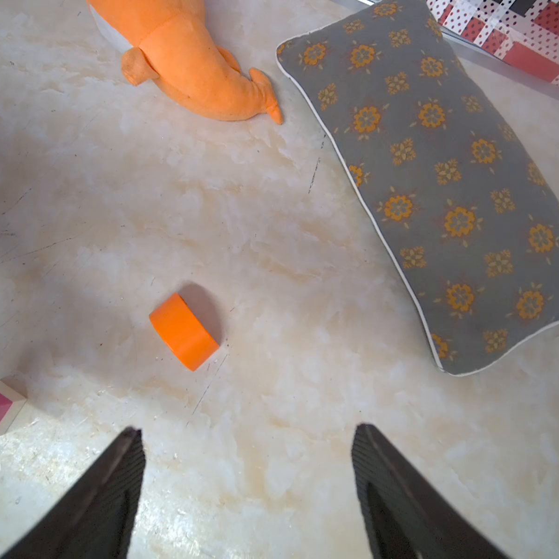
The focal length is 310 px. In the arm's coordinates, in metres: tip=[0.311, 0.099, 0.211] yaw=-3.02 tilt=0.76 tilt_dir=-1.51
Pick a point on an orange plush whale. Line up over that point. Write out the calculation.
Orange plush whale: at (162, 37)
Where the gripper would land: (234, 403)
Offset right in the image ≈ -0.073 m
Offset up in the image ≈ 0.306 m
Image right, in the arm's axes = (cos(yaw), sin(yaw)) = (cos(-3.02), sin(-3.02)) = (-0.993, -0.121)
Image up, in the arm's axes = (-sin(yaw), cos(yaw)) = (0.121, -0.993)
Move = offset right × image right + offset up × image up = -0.073 × (-0.993, -0.121) + 0.306 × (0.121, -0.993) = (0.110, -0.295) m
Goal = tip + move = (0.311, 0.099) + (0.110, -0.295) = (0.421, -0.196) m
Length of the move = √(0.110² + (-0.295)²) = 0.315 m
Lined up before moving (within 0.02 m)? 0.315 ≥ 0.02, so no
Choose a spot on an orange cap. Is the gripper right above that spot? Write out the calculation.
Orange cap: at (181, 330)
Where the gripper would land: (234, 403)
Offset right in the image ≈ -0.046 m
Offset up in the image ≈ 0.056 m
Image right, in the arm's axes = (cos(yaw), sin(yaw)) = (cos(-3.02), sin(-3.02)) = (-0.993, -0.121)
Image up, in the arm's axes = (-sin(yaw), cos(yaw)) = (0.121, -0.993)
Move = offset right × image right + offset up × image up = -0.046 × (-0.993, -0.121) + 0.056 × (0.121, -0.993) = (0.052, -0.050) m
Goal = tip + move = (0.311, 0.099) + (0.052, -0.050) = (0.363, 0.049) m
Length of the move = √(0.052² + (-0.050)²) = 0.072 m
Lined up (within 0.02 m)? 0.072 ≥ 0.02, so no
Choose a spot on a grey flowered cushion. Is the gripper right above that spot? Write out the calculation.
Grey flowered cushion: at (501, 270)
Where the gripper would land: (234, 403)
Offset right in the image ≈ 0.226 m
Offset up in the image ≈ 0.104 m
Image right, in the arm's axes = (cos(yaw), sin(yaw)) = (cos(-3.02), sin(-3.02)) = (-0.993, -0.121)
Image up, in the arm's axes = (-sin(yaw), cos(yaw)) = (0.121, -0.993)
Move = offset right × image right + offset up × image up = 0.226 × (-0.993, -0.121) + 0.104 × (0.121, -0.993) = (-0.212, -0.131) m
Goal = tip + move = (0.311, 0.099) + (-0.212, -0.131) = (0.099, -0.032) m
Length of the move = √((-0.212)² + (-0.131)²) = 0.249 m
Lined up (within 0.02 m)? 0.249 ≥ 0.02, so no
